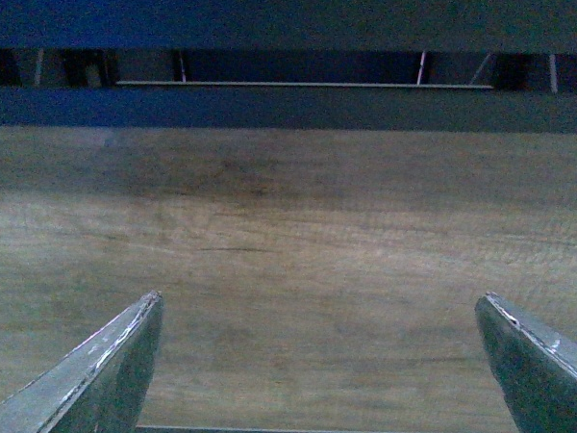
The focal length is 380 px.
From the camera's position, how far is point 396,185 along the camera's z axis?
0.936ft

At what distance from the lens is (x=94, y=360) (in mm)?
71

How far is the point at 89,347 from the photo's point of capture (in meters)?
0.07

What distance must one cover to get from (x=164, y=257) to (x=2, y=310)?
172mm

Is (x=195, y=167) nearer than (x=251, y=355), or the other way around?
(x=195, y=167)

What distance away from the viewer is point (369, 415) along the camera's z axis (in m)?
0.42

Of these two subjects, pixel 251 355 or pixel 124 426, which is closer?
pixel 124 426

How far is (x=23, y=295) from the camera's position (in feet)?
1.12

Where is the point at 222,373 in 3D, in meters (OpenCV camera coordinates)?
(-0.068, 0.162, 0.391)

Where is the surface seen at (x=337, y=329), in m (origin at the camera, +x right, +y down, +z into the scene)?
(0.045, 0.105, 0.356)

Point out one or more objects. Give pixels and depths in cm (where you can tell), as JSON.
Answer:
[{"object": "dark rails", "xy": [286, 109]}, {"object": "wooden tier", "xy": [286, 264], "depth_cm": 32.1}]

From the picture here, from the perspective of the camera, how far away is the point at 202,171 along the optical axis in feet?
0.93

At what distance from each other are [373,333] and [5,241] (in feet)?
1.08

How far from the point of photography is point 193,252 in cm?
31.7

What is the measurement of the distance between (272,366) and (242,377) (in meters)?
0.04

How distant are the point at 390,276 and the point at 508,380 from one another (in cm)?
24.0

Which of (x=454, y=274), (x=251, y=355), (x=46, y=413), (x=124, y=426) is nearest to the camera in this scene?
(x=46, y=413)

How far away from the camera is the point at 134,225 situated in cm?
30.6
